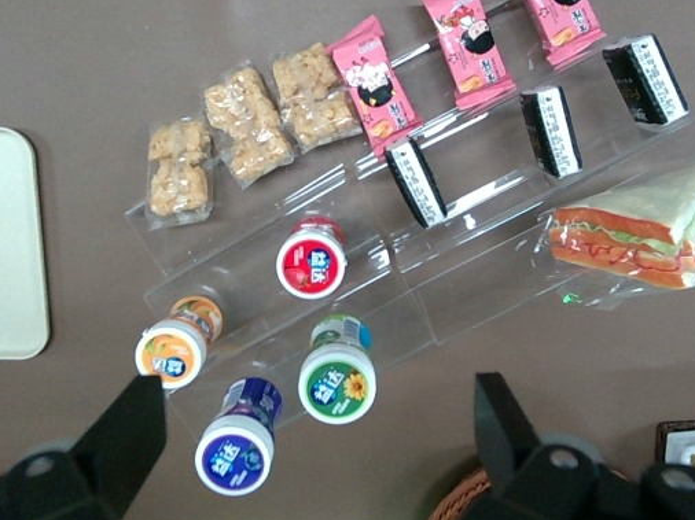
(1) If the robot grabbed the green gum at (337, 380) when it meant to grab the orange-lidded bottle at (175, 351), did it err to the left or right?
Solution: Right.
(2) If the orange-lidded bottle at (175, 351) were moved slightly leftward in the frame, would it get farther from the green gum at (337, 380) in the image?
Solution: Yes.
(3) With the picture turned half a revolution, where would the blue-lidded bottle at (236, 450) lie relative to the gripper, left or right?
Solution: Right.
